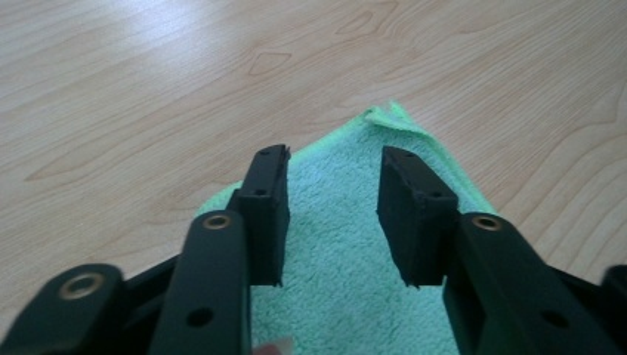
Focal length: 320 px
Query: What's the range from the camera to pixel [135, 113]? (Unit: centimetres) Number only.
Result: 17.7
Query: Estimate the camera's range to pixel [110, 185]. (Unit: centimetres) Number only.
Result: 15.7
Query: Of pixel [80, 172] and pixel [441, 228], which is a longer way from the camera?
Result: pixel [80, 172]
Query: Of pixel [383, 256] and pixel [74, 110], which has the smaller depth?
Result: pixel [383, 256]
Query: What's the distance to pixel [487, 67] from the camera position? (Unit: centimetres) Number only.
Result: 21.5
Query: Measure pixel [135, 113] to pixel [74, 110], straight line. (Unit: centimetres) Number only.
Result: 3.3
